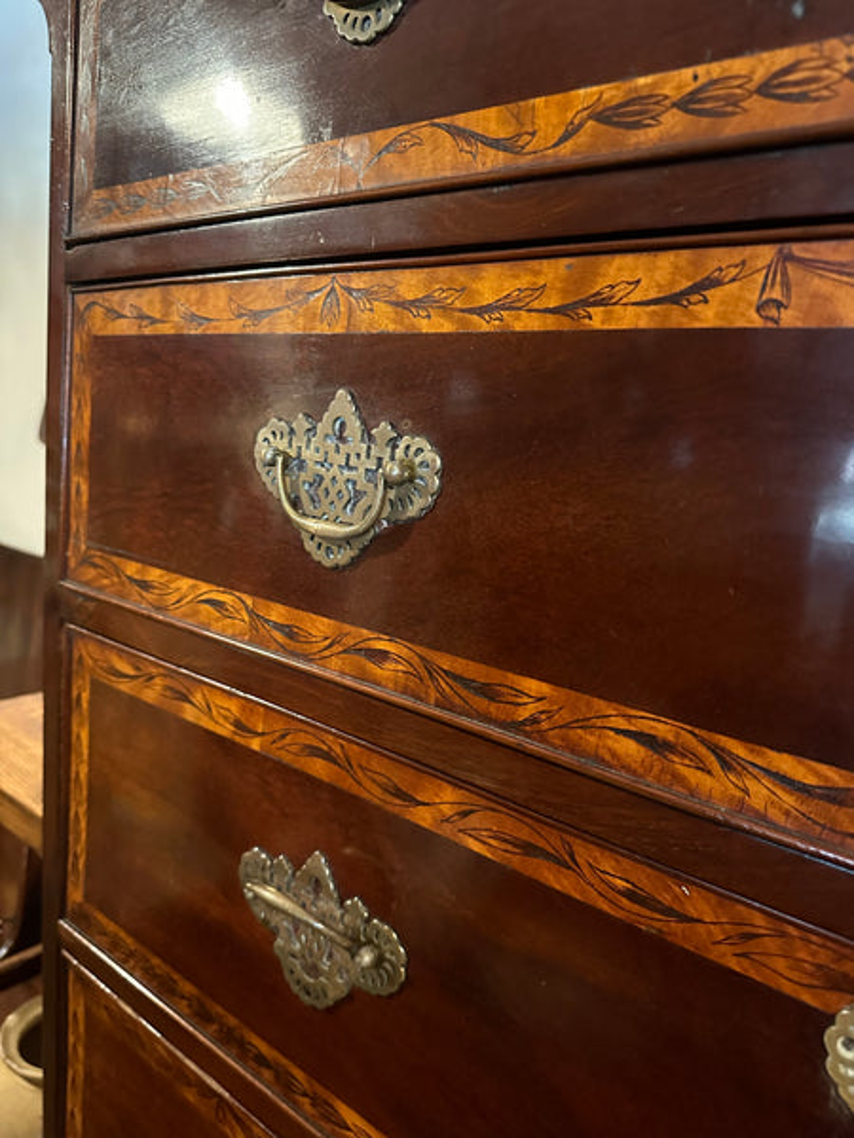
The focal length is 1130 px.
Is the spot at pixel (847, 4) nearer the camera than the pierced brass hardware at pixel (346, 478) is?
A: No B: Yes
B
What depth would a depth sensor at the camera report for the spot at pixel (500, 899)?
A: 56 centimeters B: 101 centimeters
A
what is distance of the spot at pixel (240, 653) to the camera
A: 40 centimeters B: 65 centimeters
B
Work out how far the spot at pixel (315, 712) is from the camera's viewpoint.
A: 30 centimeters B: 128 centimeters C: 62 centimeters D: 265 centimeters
C
